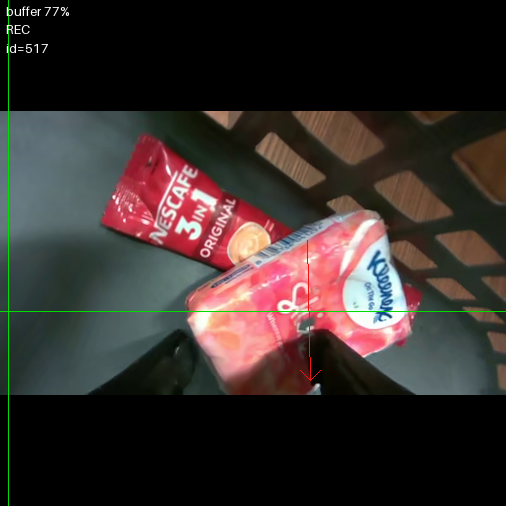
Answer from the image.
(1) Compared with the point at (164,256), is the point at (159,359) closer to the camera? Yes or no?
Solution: Yes.
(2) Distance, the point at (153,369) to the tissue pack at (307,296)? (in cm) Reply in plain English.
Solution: It's about 4.9 cm.
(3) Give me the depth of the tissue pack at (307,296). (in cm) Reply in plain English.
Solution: About 8.2 cm from the camera.
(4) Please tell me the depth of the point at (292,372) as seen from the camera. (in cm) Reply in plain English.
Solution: Close to 8.2 cm.
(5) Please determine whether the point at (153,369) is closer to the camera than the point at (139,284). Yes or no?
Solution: Yes.
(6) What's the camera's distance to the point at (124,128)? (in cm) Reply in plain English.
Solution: Close to 9.2 cm.
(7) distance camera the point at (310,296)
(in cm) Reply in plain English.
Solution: Depth: 8.2 cm.
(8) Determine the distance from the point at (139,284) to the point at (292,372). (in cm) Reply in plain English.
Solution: Somewhere around 6.2 cm.
